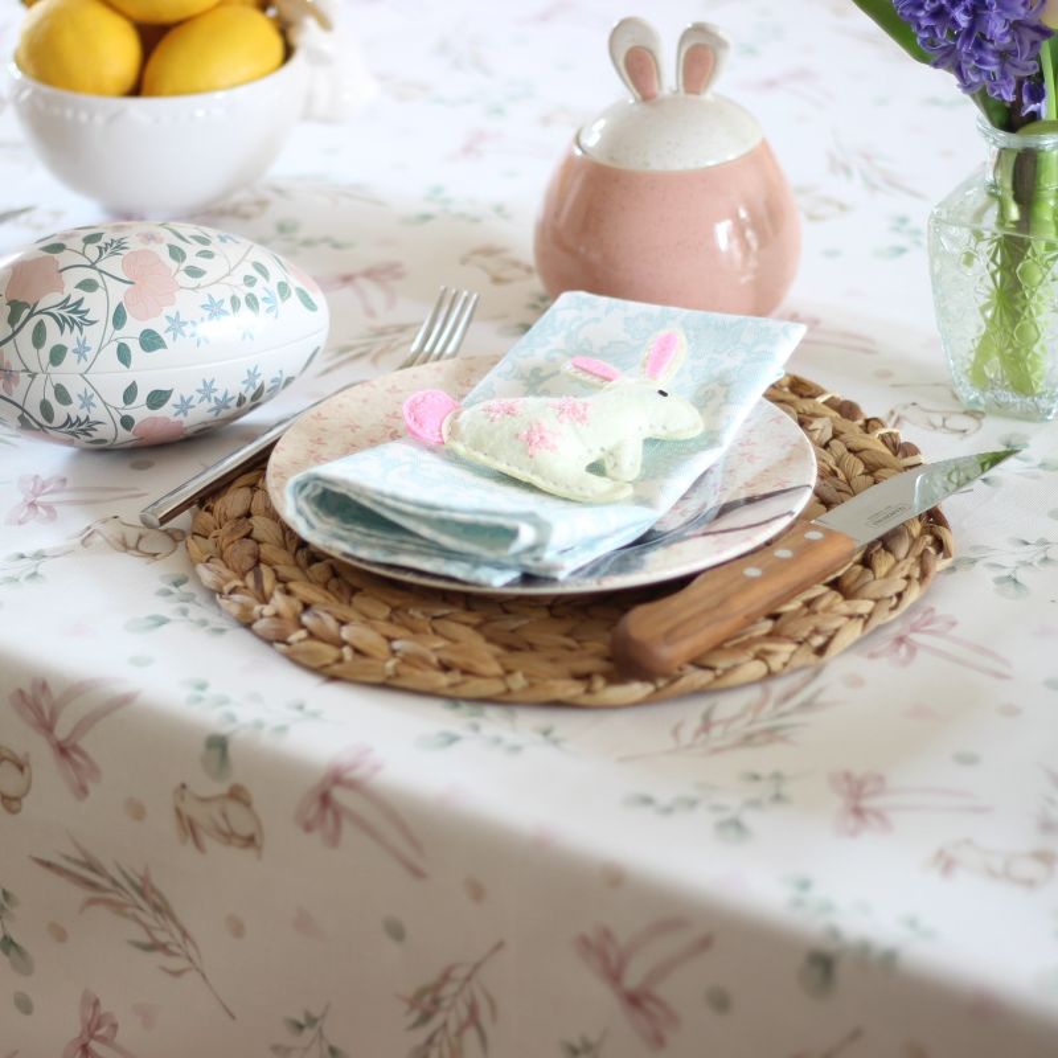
Query: Report the point-to-point distance between the white plate at <718, 540> and the round woven placemat at <558, 630>. Use mm. Roughly is fine. Say it as you would aloud.
Result: sixty-two millimetres
Query: In the real world, how long is the white plate at <718, 540> in mm? Roughly is fine. Say it as you would aloud.
Result: one hundred eighty-nine millimetres
Query: Guess the length of the felt bunny ornament. Use mm. Roughly is fine. Say it as you would aloud.
Result: one hundred millimetres
Query: depth from camera for the felt bunny ornament
Use mm. Roughly is fine. Say it as you would aloud.
Result: seven hundred eighty-five millimetres
